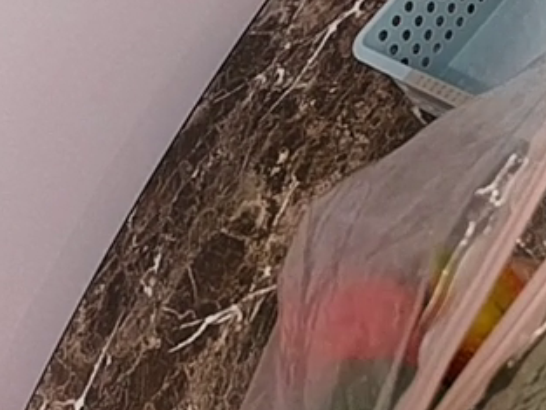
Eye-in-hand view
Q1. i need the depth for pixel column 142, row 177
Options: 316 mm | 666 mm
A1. 666 mm

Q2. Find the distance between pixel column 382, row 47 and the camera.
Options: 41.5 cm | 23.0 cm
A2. 41.5 cm

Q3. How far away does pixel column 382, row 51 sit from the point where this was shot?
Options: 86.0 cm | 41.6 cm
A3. 41.6 cm

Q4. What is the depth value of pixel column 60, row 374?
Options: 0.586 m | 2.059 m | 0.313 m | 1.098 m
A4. 0.586 m

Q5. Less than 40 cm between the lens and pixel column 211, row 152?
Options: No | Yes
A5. No

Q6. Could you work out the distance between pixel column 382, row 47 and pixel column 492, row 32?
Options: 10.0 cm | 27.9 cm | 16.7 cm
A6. 10.0 cm

